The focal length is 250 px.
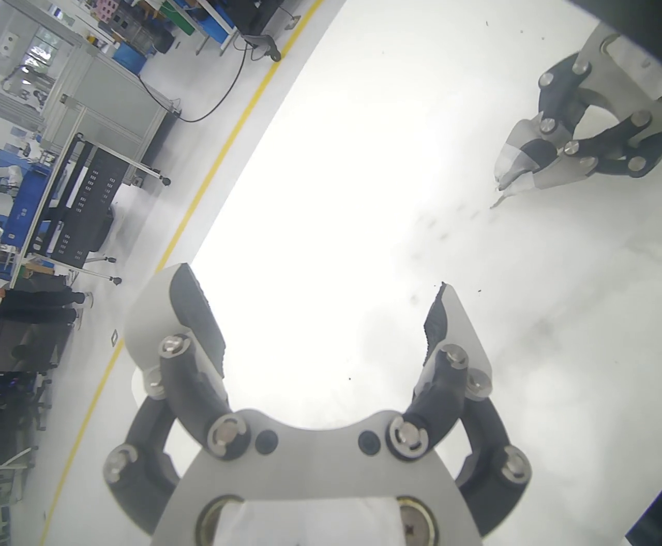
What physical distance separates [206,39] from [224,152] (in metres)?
1.984

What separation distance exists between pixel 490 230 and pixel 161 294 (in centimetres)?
26.1

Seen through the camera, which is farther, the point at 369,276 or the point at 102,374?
the point at 102,374

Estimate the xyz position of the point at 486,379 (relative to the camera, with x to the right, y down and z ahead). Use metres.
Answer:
(0.057, 0.037, 0.083)

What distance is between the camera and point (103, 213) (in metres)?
2.158

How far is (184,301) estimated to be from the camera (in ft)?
0.303

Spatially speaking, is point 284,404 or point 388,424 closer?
point 388,424

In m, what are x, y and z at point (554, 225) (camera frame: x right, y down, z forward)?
(0.200, -0.041, 0.202)

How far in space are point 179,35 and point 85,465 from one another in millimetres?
5277

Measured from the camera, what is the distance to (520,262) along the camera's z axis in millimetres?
210

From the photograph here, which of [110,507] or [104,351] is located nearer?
[110,507]

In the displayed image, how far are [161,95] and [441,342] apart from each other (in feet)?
10.840

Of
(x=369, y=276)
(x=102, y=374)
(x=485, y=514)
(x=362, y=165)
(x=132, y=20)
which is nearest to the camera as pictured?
(x=485, y=514)

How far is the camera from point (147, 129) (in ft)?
7.743

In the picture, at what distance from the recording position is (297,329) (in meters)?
0.315

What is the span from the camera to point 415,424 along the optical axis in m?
0.063

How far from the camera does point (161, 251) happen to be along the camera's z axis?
2.048 m

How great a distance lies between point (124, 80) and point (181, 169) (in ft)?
3.116

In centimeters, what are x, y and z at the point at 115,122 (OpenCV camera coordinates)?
(-191.8, -139.8, 215.1)

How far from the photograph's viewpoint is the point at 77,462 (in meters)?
2.153

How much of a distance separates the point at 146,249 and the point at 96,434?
1.710m

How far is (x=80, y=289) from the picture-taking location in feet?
9.976

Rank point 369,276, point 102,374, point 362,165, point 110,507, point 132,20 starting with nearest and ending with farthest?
1. point 369,276
2. point 362,165
3. point 110,507
4. point 102,374
5. point 132,20
